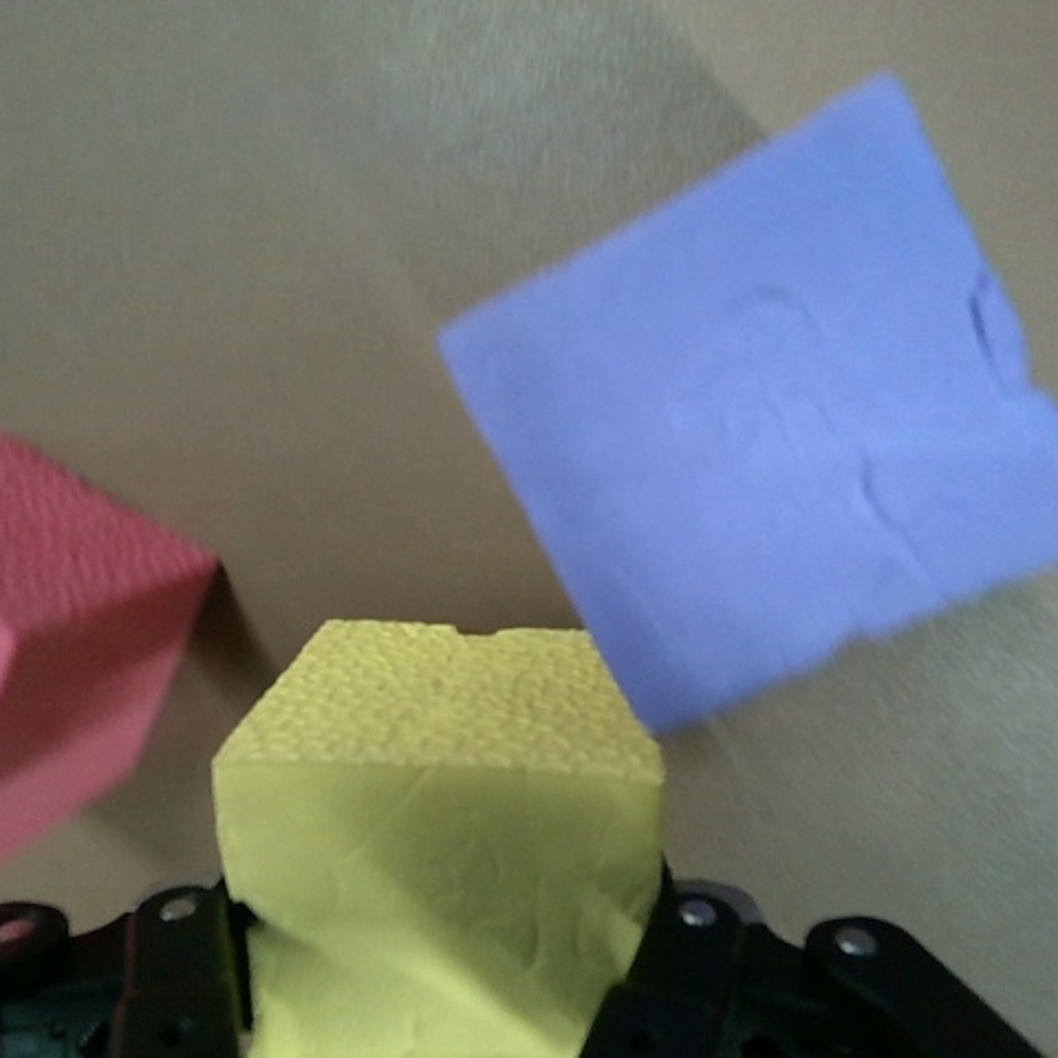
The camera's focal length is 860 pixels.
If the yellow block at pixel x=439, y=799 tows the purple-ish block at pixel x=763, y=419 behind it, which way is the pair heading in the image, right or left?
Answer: left
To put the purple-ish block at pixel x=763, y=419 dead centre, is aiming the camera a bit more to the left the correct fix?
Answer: no
